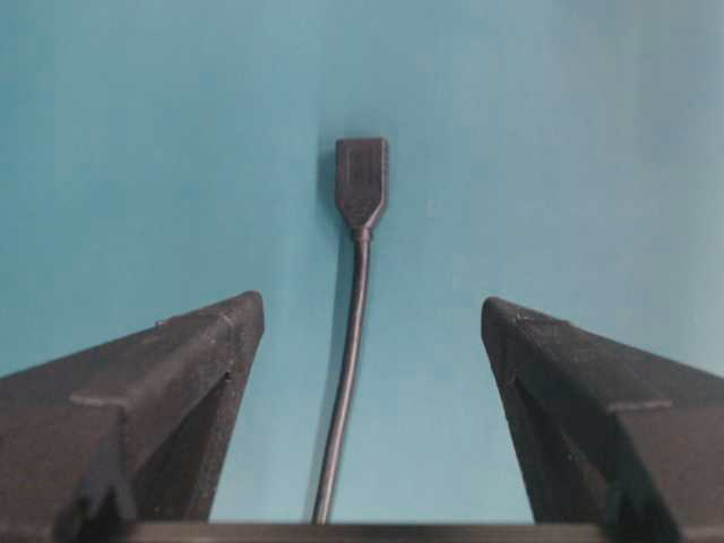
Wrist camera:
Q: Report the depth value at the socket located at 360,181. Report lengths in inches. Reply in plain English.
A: The z-distance from the camera to the socket located at 360,181 is 9.3 in.
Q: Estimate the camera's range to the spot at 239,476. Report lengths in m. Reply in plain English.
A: The z-distance from the camera to the spot at 239,476 is 0.245 m.
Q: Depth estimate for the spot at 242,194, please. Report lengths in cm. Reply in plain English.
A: The camera sees the spot at 242,194 at a depth of 24.7 cm.
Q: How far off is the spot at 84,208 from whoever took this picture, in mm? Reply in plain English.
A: The spot at 84,208 is at a depth of 248 mm.
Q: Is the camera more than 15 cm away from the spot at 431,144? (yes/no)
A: yes
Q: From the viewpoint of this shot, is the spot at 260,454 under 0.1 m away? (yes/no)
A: no
